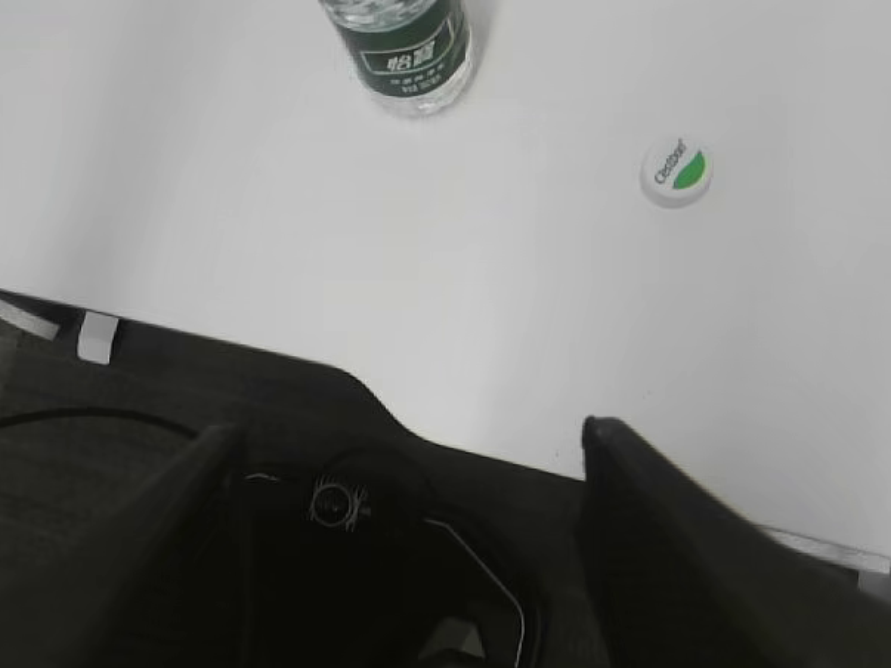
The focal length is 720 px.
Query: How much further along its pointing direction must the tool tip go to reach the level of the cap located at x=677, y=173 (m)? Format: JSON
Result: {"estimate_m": 0.219}
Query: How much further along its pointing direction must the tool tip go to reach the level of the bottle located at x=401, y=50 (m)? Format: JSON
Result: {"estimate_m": 0.231}
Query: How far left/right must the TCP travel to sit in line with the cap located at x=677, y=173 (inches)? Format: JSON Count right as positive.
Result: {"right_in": 4.8}
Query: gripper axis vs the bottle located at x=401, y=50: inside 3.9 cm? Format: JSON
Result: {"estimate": false}
